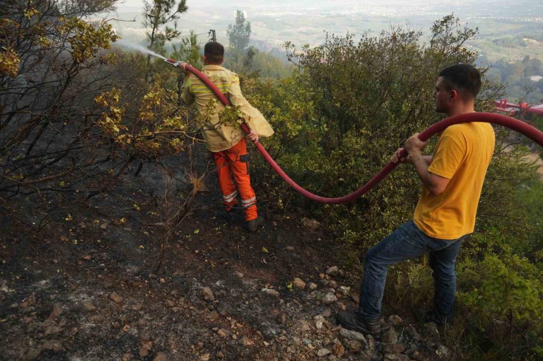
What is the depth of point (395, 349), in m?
2.70
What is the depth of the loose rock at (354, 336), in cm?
274.4
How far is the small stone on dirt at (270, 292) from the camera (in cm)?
318.6
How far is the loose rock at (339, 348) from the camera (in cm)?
261.3
